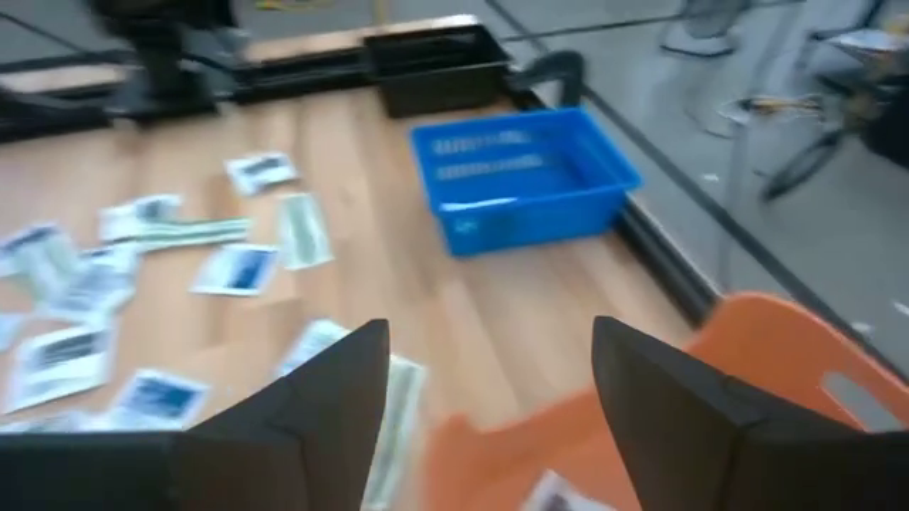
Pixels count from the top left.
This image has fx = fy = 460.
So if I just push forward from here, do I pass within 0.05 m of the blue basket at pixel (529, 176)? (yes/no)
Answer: No.
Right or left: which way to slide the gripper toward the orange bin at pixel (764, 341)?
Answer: Confirmed: right.
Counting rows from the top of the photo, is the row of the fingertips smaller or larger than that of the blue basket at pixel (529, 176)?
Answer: The row number is larger for the fingertips.
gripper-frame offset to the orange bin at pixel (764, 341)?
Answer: The gripper should go 0.150 m right, 0.066 m down and 0.108 m forward.
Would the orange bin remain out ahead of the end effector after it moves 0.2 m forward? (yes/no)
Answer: No.
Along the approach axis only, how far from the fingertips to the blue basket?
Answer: Roughly 0.322 m ahead of the tips.
